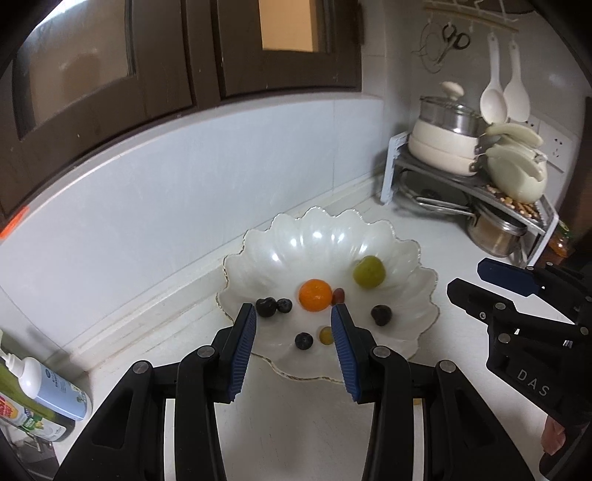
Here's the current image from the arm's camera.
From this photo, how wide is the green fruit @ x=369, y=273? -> About 4.7 cm
